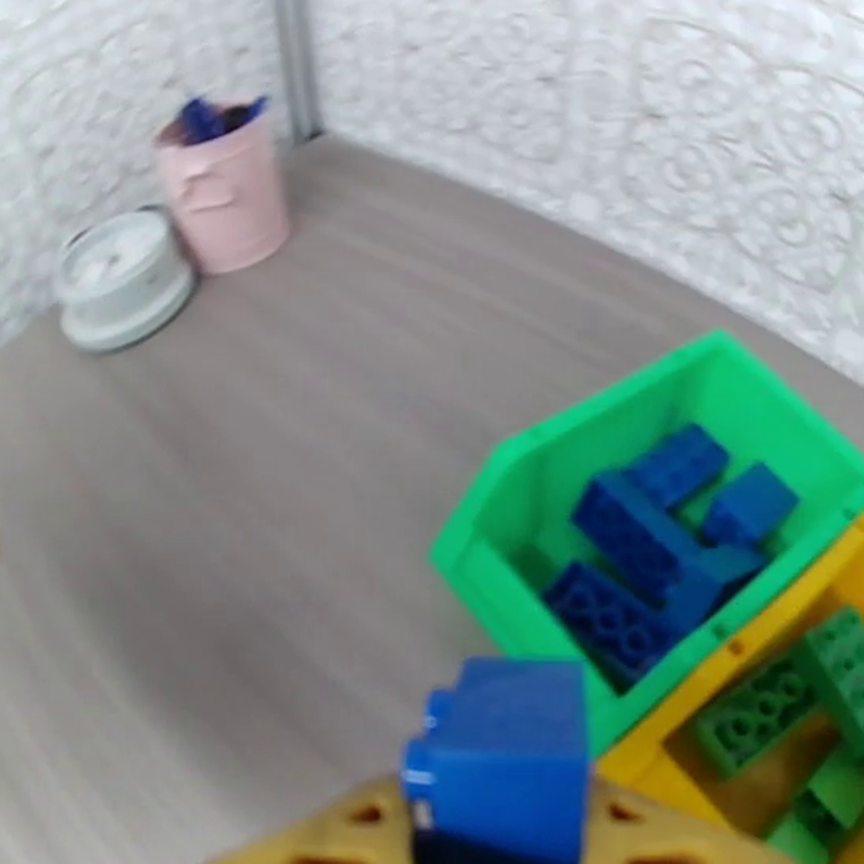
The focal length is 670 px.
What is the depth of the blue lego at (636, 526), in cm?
32.6
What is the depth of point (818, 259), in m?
0.410
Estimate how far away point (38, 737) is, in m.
0.263
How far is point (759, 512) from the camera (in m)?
0.313
